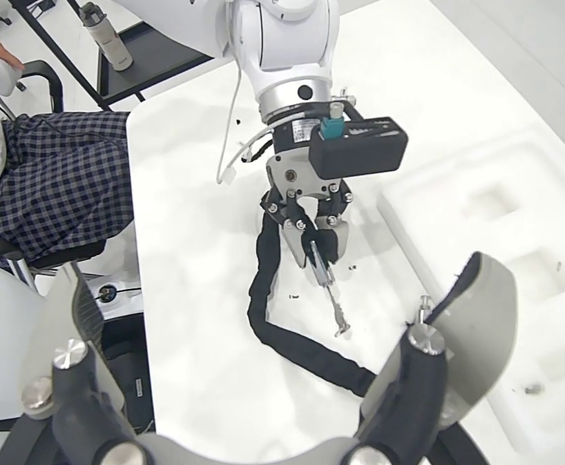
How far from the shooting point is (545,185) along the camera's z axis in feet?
1.274

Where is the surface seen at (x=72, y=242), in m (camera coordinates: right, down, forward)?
(-0.452, 0.020, 0.676)

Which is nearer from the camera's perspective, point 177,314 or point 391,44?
point 177,314

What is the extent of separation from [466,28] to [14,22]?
2897mm

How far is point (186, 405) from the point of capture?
389mm

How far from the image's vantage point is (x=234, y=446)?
0.360 meters

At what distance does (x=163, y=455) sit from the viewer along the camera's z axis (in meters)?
0.058

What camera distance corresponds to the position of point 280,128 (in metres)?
0.329

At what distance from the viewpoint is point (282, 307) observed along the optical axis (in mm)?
419

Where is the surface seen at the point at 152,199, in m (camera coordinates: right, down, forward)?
(-0.216, -0.055, 0.533)

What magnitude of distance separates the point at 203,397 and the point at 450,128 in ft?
1.586

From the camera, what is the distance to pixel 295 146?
33.0cm

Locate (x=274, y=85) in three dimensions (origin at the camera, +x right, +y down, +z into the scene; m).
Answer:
(-0.009, -0.140, 0.315)

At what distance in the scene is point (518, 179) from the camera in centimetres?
39.8

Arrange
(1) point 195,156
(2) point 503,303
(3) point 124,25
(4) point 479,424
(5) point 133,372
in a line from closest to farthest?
(2) point 503,303 < (4) point 479,424 < (1) point 195,156 < (5) point 133,372 < (3) point 124,25

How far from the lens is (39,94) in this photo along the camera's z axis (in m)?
1.758

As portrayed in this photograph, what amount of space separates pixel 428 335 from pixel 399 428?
0.074 ft

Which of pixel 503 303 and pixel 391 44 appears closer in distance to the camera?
pixel 503 303

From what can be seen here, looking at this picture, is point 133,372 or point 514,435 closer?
point 514,435

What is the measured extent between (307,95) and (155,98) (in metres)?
0.447

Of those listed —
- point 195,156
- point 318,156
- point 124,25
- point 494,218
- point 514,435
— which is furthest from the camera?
point 124,25

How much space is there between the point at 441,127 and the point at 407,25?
22.5cm
